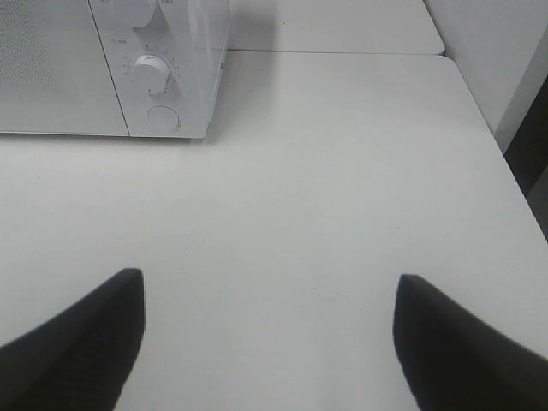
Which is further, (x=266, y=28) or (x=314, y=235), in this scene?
(x=266, y=28)

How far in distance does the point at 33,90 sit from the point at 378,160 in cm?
39.1

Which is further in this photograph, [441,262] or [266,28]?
[266,28]

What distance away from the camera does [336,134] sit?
0.54 m

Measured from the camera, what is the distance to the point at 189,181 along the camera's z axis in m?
0.48

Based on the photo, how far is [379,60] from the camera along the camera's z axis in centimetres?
66.4

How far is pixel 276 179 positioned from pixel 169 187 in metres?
0.12

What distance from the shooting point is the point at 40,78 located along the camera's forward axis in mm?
454

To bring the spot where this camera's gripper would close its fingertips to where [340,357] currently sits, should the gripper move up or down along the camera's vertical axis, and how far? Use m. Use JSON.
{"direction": "down", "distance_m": 0.103}

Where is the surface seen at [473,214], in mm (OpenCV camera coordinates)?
(209, 26, 453)

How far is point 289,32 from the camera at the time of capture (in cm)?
72.5

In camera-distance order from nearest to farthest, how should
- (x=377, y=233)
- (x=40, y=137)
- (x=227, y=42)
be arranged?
(x=377, y=233) → (x=40, y=137) → (x=227, y=42)

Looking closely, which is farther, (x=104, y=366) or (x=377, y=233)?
(x=377, y=233)

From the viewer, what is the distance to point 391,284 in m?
0.39

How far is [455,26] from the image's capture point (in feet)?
2.21

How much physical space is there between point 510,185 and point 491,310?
0.17 meters

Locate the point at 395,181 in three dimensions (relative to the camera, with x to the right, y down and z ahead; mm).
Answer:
(136, -10, 484)

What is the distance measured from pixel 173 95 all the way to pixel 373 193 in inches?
9.55

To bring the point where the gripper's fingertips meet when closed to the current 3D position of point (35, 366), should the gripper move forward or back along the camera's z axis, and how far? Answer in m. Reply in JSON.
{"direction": "back", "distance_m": 0.052}

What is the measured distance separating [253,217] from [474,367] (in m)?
0.37

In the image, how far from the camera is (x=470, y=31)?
62.0cm

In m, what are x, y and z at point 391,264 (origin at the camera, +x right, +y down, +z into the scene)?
(0.111, 0.070, 0.407)

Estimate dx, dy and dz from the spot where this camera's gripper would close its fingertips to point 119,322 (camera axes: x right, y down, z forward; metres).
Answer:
(-0.035, -0.001, -0.022)

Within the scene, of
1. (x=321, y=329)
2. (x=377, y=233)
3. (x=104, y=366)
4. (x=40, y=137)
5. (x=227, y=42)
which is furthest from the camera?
(x=227, y=42)

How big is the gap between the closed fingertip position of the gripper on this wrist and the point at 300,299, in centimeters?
27.0

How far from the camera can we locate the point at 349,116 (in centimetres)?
56.6

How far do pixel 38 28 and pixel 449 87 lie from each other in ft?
1.70
